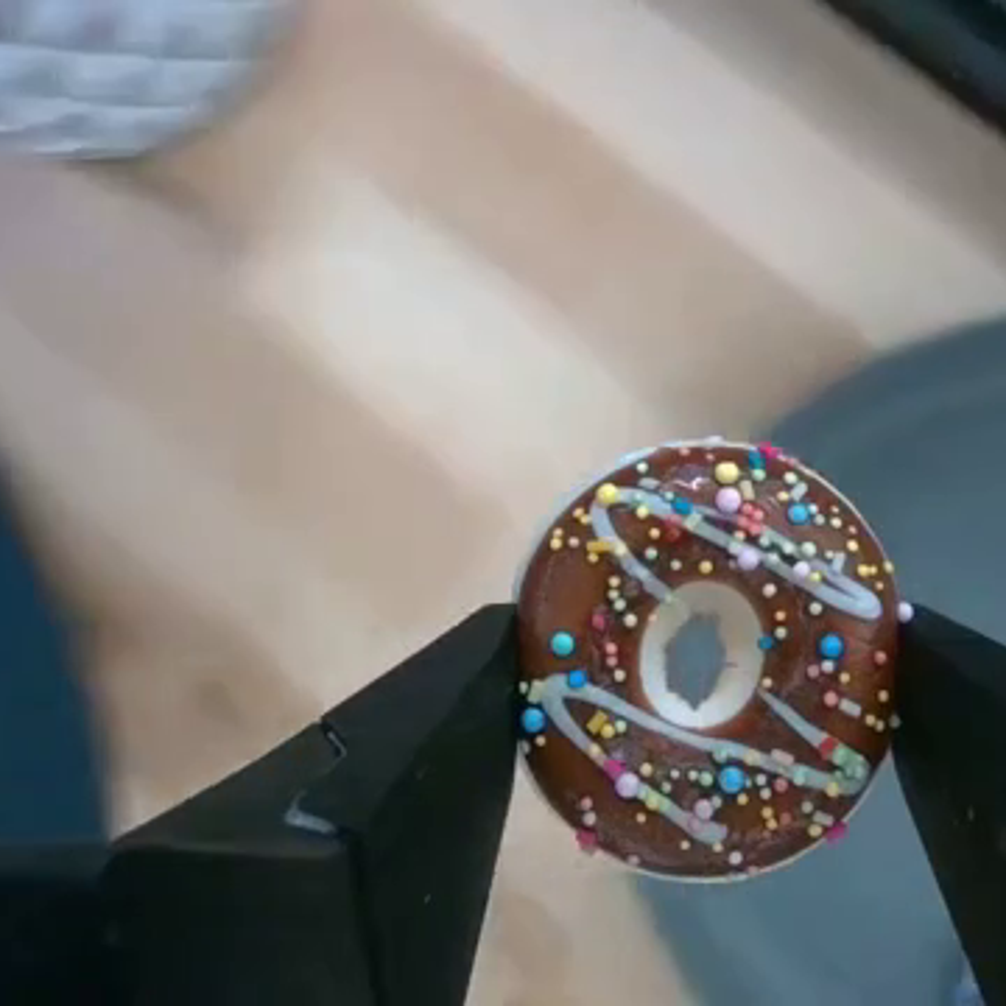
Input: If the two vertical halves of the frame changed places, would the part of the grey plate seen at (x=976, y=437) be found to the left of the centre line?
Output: Yes
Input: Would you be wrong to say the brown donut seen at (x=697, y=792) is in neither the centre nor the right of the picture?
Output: Yes
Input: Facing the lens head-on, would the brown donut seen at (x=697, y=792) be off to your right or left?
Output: Left
